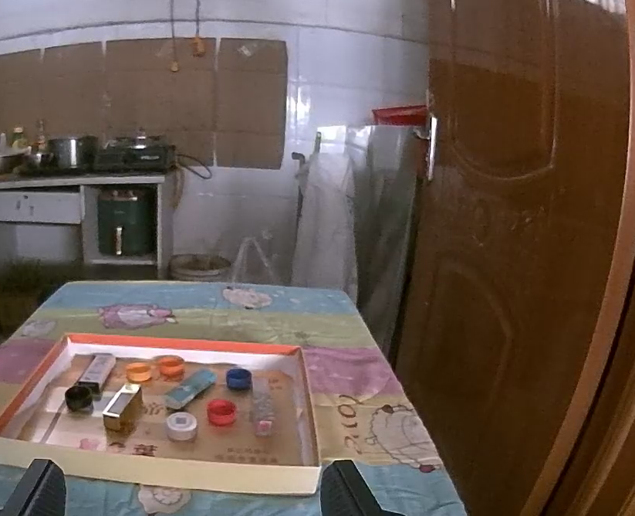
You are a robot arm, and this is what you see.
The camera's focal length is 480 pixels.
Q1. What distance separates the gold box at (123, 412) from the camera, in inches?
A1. 16.5

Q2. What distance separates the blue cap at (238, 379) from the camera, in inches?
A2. 20.4

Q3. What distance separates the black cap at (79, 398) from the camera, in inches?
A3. 17.0

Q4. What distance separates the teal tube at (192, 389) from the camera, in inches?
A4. 19.0

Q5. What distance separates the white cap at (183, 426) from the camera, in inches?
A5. 16.5

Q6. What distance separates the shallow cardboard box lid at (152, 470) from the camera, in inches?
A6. 13.6

